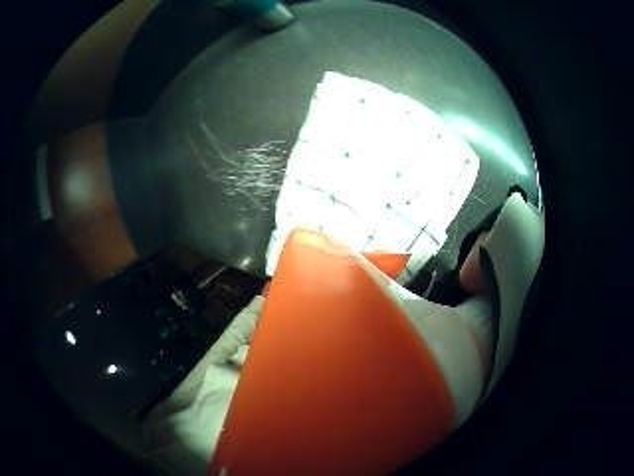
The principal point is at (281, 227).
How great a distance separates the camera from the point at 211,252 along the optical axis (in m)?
0.508

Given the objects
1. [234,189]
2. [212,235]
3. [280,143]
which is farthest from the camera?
[212,235]

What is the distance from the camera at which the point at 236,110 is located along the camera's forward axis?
0.242 metres

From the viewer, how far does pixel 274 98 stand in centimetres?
20.4

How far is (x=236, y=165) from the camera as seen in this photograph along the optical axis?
0.974 ft

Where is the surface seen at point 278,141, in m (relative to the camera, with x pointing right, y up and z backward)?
(-0.005, 0.143, -0.236)

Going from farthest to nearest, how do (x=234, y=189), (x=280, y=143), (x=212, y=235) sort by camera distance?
(x=212, y=235) > (x=234, y=189) > (x=280, y=143)

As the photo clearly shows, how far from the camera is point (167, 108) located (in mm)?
332

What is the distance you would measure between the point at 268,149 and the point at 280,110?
0.071 metres

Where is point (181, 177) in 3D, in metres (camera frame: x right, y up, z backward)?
(-0.316, 0.159, -0.418)

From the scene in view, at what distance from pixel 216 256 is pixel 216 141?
0.361 m

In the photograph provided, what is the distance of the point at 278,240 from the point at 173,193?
47.3 centimetres

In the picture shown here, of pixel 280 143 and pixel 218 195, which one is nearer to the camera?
pixel 280 143

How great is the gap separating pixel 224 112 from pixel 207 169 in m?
0.147

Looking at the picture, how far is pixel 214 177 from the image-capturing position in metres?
0.343

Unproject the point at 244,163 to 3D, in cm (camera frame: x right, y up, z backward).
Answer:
(-7.2, 12.7, -28.6)

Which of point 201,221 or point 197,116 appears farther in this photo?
point 201,221

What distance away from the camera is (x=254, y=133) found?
248 millimetres

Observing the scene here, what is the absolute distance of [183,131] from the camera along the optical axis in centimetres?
33.6

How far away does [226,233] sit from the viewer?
0.408 meters

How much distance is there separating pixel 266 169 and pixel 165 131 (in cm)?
43.3

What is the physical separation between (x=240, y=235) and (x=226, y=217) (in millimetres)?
59

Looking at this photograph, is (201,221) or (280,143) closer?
(280,143)
